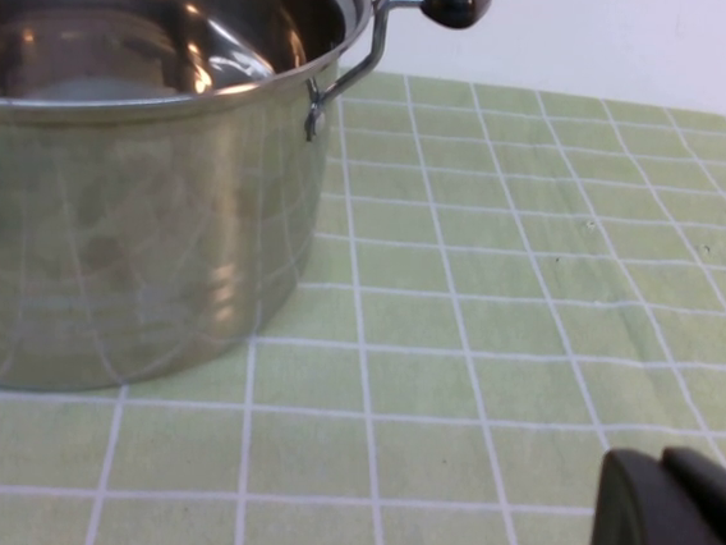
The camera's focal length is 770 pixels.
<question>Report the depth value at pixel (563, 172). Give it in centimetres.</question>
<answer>48.1 centimetres.</answer>
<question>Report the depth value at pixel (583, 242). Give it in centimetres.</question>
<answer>42.8 centimetres.</answer>
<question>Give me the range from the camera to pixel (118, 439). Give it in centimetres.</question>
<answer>28.4 centimetres.</answer>
